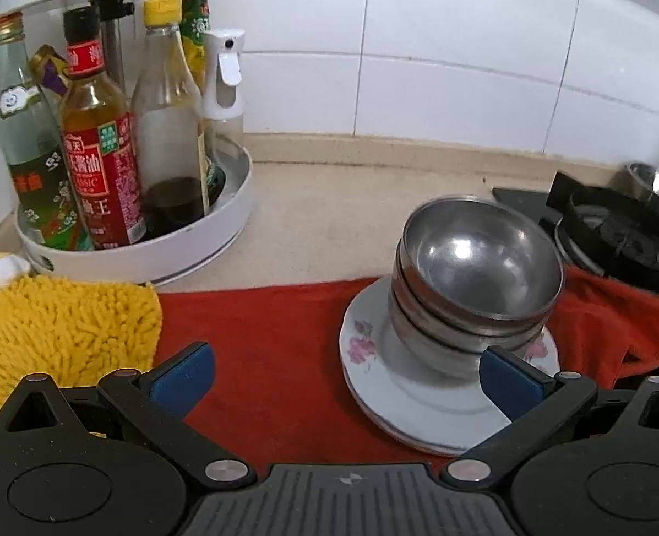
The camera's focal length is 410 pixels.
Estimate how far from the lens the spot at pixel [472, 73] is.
532 mm.
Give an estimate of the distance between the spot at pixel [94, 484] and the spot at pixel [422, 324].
217 mm.
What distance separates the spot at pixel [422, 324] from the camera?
247 mm.
